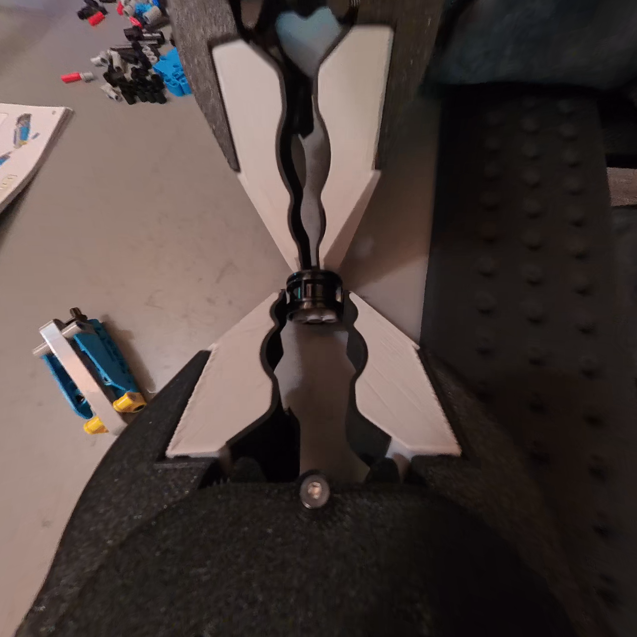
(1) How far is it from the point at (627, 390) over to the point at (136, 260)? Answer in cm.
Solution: 28.0 cm
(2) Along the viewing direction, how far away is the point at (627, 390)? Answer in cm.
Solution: 12.3 cm
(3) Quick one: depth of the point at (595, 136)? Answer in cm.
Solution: 16.9 cm
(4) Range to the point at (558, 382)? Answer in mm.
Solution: 126 mm
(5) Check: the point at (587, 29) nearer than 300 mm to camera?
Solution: yes
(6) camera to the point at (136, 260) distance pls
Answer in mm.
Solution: 180 mm
